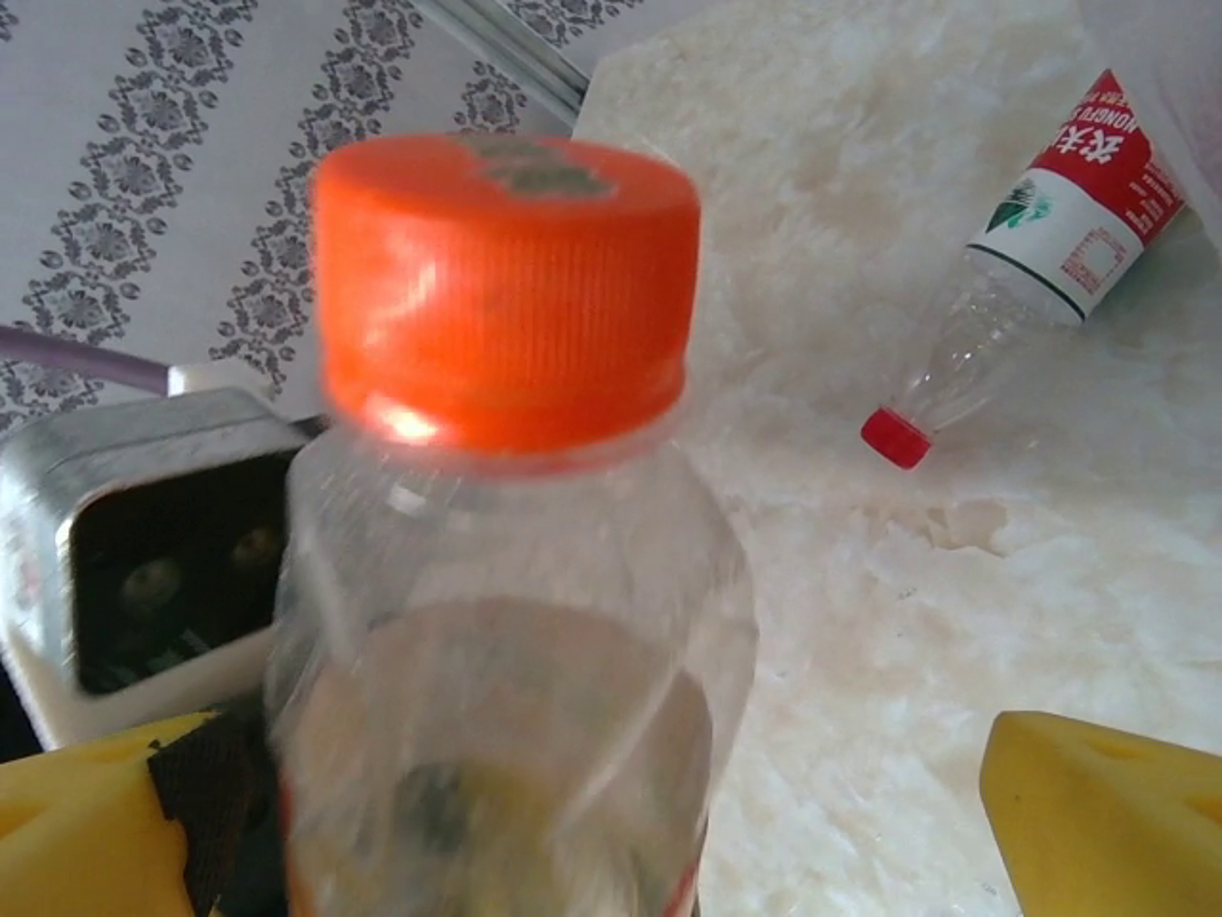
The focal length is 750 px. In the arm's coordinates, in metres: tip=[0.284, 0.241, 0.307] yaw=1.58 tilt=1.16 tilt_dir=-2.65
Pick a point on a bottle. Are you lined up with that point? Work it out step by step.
Bottle: at (1093, 201)
Where the gripper would land if lowered vertically: (1201, 824)
Offset right in the picture: about 0.049 m, after correcting for the viewing angle (in raw pixels, the point is left of the landing spot)
Offset up in the picture: about 0.230 m
Picture right, in the arm's axes = (cos(yaw), sin(yaw)) = (cos(1.58), sin(1.58)) = (-0.009, 1.000)
Picture up, in the arm's axes = (-sin(yaw), cos(yaw)) = (-1.000, -0.009)
Move = offset right * picture right + offset up * picture up = 0.049 * (-0.009, 1.000) + 0.230 * (-1.000, -0.009) = (-0.230, 0.047) m
Target = tip + move = (0.284, 0.241) + (-0.230, 0.047) = (0.054, 0.288) m
Length of the move = sqrt((-0.230)^2 + 0.047^2) = 0.235 m
Lined up (within 0.02 m)? 0.235 >= 0.02, so no
